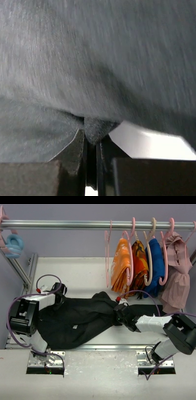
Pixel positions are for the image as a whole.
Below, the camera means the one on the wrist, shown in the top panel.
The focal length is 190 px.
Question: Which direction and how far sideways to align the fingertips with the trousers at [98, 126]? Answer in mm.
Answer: Right by 5 mm

